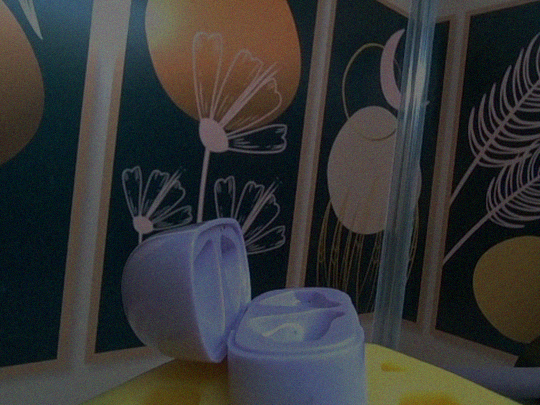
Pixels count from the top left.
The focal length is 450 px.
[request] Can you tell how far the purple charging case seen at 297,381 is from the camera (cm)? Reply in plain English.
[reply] 6.5 centimeters from the camera.
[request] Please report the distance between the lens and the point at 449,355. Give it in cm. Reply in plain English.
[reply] That's 82.8 centimeters.
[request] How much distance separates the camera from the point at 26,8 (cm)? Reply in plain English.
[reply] The camera is 49.8 centimeters from the point at 26,8.
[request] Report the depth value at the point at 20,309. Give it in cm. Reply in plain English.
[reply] Roughly 52.2 centimeters from the viewpoint.
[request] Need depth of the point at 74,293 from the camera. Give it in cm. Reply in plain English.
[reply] Its depth is about 55.7 centimeters.
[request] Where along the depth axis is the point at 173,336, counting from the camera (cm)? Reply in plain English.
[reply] Somewhere near 7.6 centimeters.
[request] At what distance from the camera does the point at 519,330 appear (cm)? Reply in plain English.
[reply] Depth: 73.5 centimeters.
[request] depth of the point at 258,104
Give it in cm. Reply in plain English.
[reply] 69.9 centimeters, roughly.
